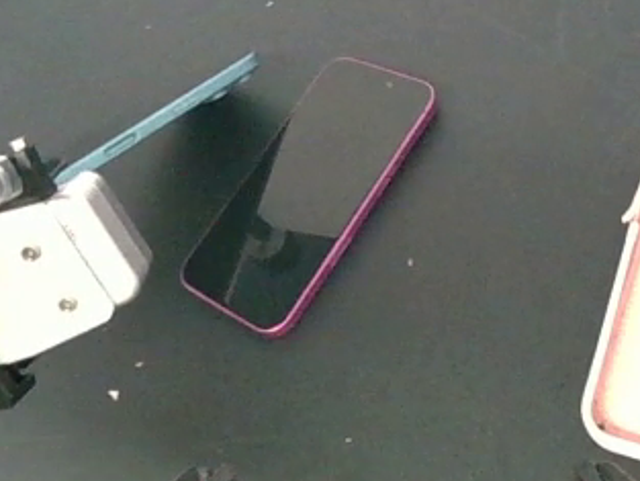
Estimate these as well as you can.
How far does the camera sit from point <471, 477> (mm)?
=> 305 mm
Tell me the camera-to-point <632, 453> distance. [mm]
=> 284 mm
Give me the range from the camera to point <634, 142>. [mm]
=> 347 mm
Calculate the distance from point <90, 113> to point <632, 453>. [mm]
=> 362 mm
